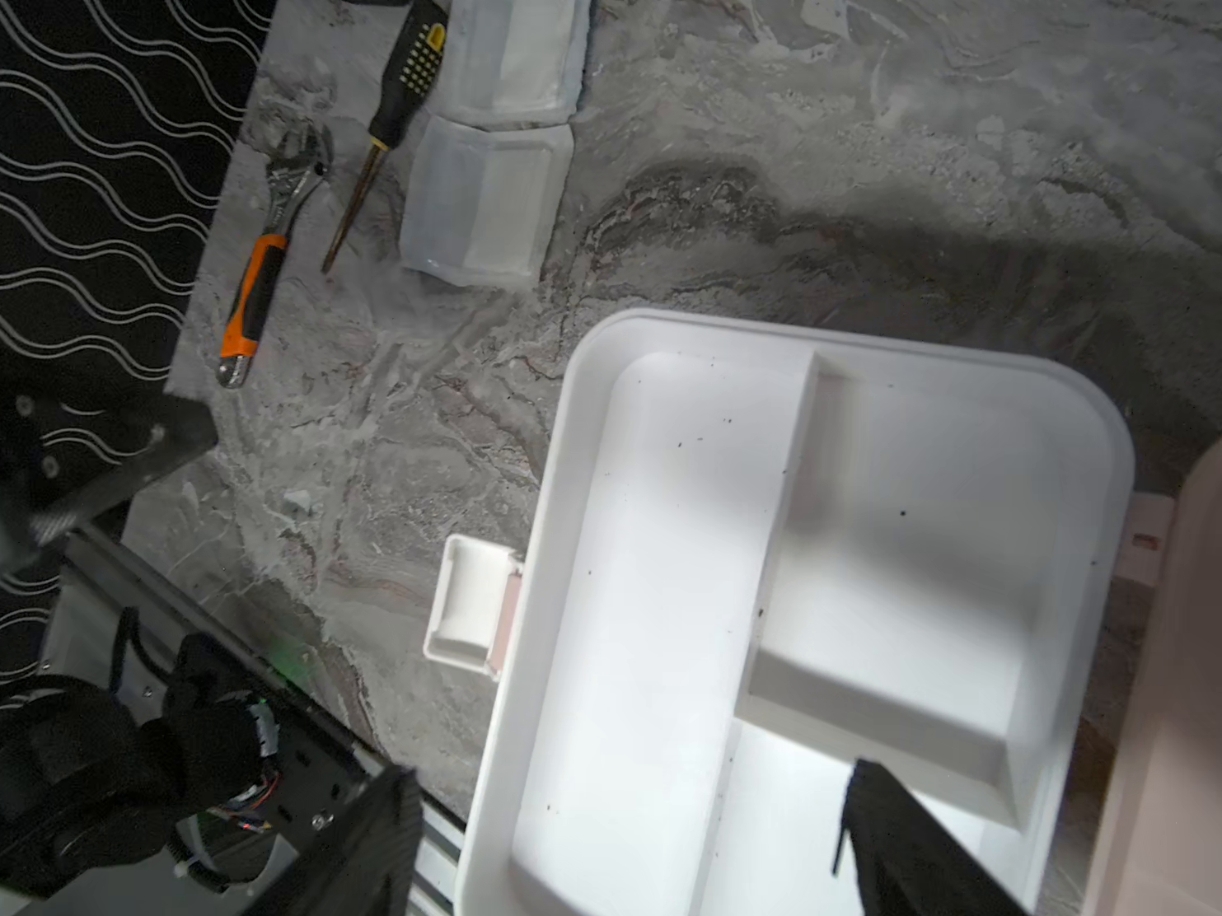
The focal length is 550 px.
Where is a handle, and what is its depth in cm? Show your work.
Pixel: (247, 317)
Endpoints: (236, 355), (272, 234)
Apparent span = sqrt((272 - 236)^2 + (355 - 234)^2) = 126 px
Physical span: about 9.6 cm
Distance = focal length * physical span / apparent span = 550 * 9.6 / 126 = 41.9 cm
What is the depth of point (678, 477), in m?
0.201
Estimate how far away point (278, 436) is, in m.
0.436
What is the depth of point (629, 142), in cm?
34.0
